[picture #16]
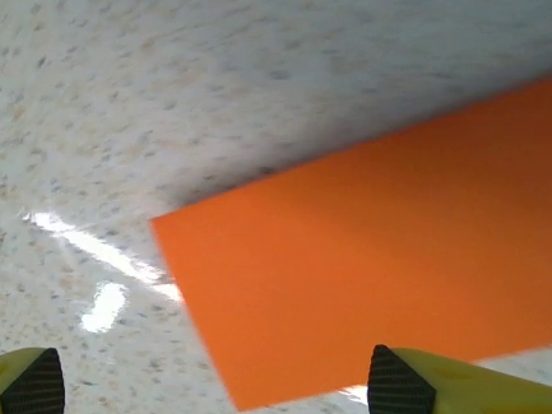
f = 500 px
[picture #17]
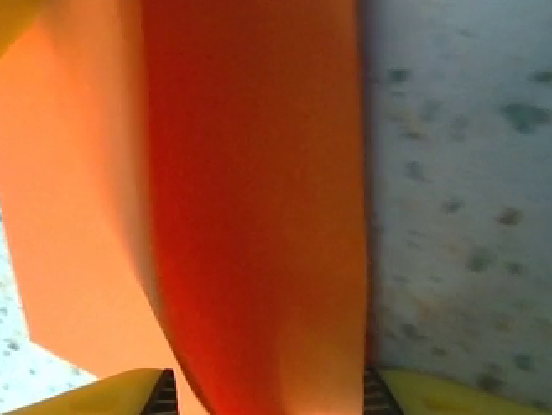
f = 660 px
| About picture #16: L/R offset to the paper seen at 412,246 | right 70 millimeters |
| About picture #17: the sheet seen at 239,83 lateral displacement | left 4 millimeters |
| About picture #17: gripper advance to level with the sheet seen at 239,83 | 16 millimeters |
